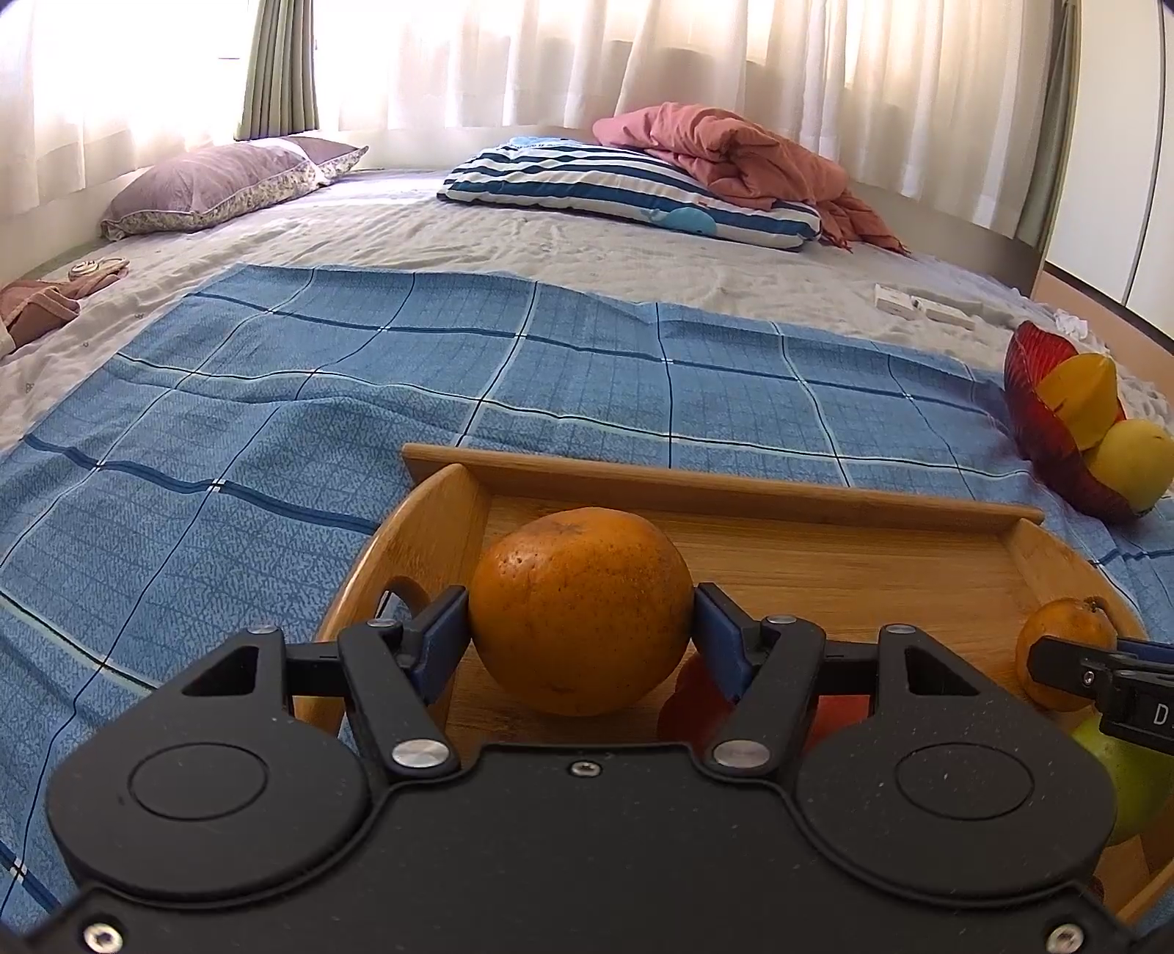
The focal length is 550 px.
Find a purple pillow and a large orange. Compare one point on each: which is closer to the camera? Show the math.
Purple pillow: pixel (213, 184), depth ≈ 80.8 cm
Large orange: pixel (580, 610), depth ≈ 12.5 cm
Comparison: 12.5 < 80.8
Closer: large orange
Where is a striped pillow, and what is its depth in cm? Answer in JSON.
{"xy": [632, 191], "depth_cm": 88.0}
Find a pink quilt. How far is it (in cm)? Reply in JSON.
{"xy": [742, 158], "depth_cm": 85.5}
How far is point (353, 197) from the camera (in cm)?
99.2
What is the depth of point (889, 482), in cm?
30.9
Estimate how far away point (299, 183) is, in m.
1.044
